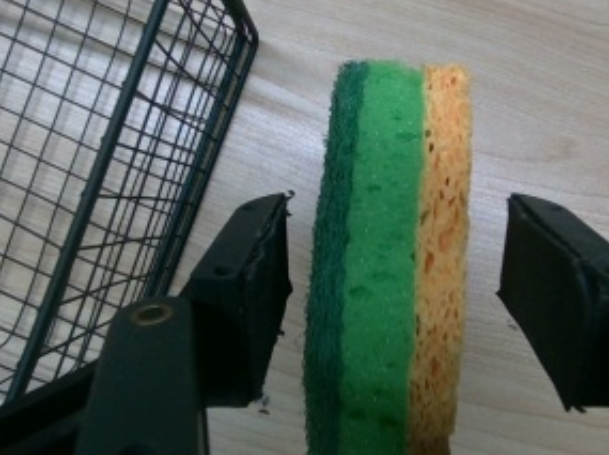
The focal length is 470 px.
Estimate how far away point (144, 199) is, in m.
0.16
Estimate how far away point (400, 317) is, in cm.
7.5
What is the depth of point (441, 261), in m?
0.08
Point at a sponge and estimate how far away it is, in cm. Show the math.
Pixel: (392, 221)
Edges: (315, 255), (465, 262)
Span in pixels = √((465 - 315)² + (262 - 255)²) = 150 px
True span ≈ 2.5 cm
Distance from the camera = focal length · true span / span in pixels = 470 · 2.5 / 150 = 7.8 cm
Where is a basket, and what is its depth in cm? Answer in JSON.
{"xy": [84, 43], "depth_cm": 17.5}
